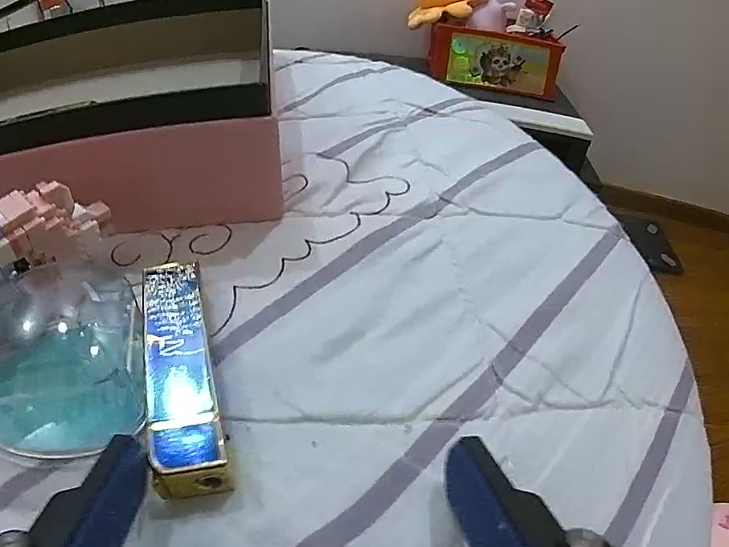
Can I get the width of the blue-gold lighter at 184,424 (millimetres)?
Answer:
~19 millimeters
